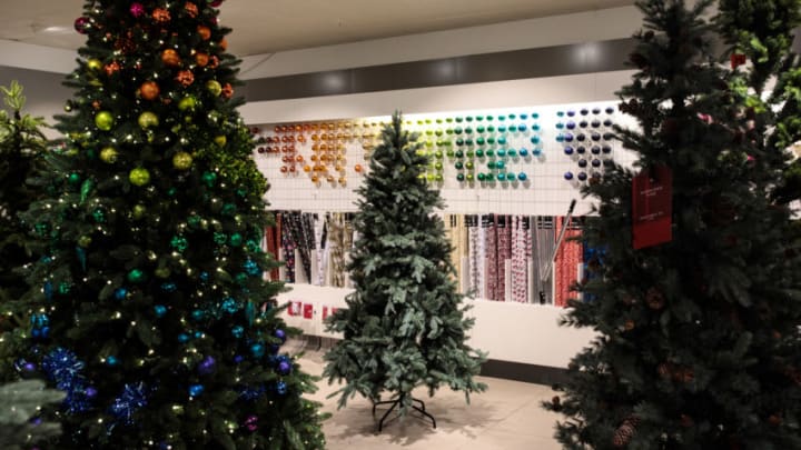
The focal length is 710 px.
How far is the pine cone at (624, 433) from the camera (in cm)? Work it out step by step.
Endpoints: (631, 421), (615, 446)
Actual size: about 9.7 cm
Apparent size = sqrt((631 - 615)^2 + (446 - 421)^2) = 30 px
Distance = focal length * actual size / apparent size = 710 * 9.7 / 30 = 229.6 cm
